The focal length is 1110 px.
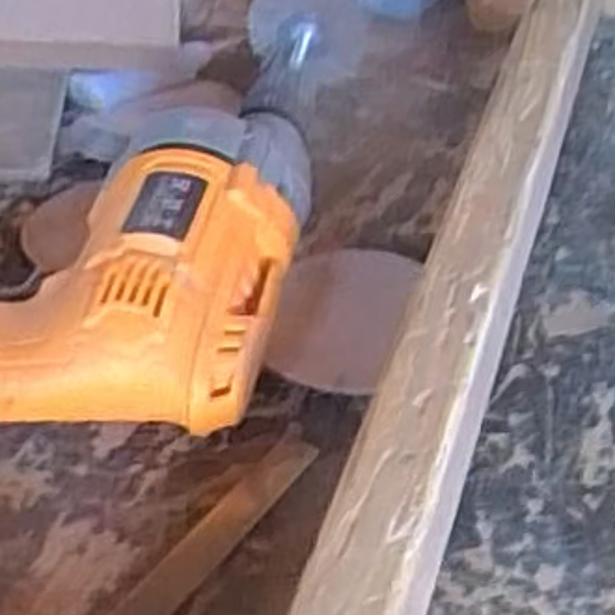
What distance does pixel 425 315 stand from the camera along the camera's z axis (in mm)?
397

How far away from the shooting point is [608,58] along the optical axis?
679mm

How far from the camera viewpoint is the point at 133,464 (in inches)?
17.69

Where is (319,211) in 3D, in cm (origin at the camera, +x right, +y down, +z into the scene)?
(0.6, -4.9, 57.9)

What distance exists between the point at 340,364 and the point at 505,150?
0.12 m

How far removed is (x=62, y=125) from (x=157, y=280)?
0.25 m

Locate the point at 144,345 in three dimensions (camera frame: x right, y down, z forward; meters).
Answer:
(-0.061, 0.015, 0.426)

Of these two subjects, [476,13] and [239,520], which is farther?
[476,13]

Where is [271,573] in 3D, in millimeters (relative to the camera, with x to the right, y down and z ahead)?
(-13, 96, 401)

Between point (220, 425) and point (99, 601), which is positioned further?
point (220, 425)

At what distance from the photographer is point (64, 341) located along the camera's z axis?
16.73 inches

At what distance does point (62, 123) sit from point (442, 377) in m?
0.36

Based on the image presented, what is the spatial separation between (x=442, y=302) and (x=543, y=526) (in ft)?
0.30

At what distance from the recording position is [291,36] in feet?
2.06

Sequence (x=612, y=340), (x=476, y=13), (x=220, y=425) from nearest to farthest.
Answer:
(x=220, y=425) < (x=612, y=340) < (x=476, y=13)

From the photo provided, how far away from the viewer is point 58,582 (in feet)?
1.33

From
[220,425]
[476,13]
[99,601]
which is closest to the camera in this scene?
[99,601]

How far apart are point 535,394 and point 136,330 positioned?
0.17 metres

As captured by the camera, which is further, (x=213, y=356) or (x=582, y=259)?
(x=582, y=259)

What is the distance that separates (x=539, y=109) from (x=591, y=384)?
0.13 m

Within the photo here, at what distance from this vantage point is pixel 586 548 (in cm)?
40.0

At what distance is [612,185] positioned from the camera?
0.58 m

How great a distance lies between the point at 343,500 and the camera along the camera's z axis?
0.34 metres
